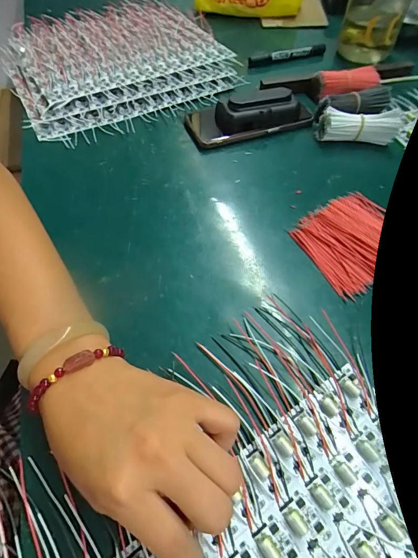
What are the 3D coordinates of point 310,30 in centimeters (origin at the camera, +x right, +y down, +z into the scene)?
(18.3, -44.9, 60.8)

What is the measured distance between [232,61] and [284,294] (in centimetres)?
38.9

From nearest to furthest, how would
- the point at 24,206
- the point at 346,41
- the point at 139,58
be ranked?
1. the point at 24,206
2. the point at 139,58
3. the point at 346,41

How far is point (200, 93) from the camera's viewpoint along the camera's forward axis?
0.49 metres

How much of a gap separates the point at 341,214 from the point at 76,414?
0.30 m

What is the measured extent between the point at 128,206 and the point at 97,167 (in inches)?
3.09

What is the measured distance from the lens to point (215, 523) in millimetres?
174

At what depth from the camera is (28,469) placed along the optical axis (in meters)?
0.23

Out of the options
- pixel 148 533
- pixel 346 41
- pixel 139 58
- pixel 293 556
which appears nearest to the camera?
pixel 148 533

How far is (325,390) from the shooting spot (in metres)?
0.27

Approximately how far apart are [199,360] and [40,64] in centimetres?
49.5

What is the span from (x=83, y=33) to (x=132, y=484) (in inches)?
25.03

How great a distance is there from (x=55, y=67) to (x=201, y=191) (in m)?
0.32

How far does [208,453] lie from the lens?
18.4cm

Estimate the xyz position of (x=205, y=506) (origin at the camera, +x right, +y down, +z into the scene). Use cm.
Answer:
(-0.2, 11.2, 17.4)

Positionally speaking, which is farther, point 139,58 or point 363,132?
point 139,58

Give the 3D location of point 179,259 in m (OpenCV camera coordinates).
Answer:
(-0.029, -0.019, 0.333)

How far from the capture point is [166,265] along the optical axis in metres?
0.33

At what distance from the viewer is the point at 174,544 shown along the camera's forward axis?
174 millimetres

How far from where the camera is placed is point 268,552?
0.21 metres

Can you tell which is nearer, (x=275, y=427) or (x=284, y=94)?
(x=275, y=427)

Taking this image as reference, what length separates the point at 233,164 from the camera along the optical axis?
0.42 m

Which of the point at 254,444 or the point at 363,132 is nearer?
the point at 254,444
